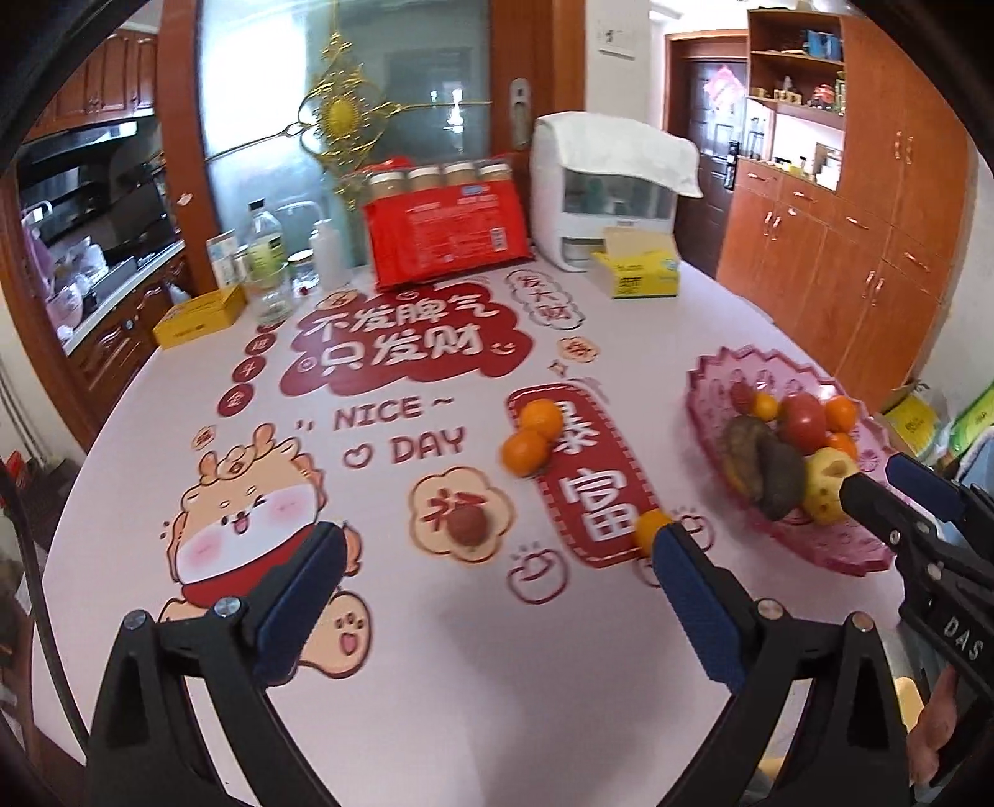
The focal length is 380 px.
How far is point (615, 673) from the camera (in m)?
0.199
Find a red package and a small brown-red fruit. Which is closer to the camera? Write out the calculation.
Red package: pixel (448, 239), depth ≈ 57.6 cm
Small brown-red fruit: pixel (468, 526), depth ≈ 25.6 cm
Depths: 25.6 < 57.6
Answer: small brown-red fruit
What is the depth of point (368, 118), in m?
0.530
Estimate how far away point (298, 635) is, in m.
0.072
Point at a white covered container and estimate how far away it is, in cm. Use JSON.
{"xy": [597, 193], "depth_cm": 55.1}
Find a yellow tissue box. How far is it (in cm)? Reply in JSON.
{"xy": [640, 277], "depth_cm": 54.8}
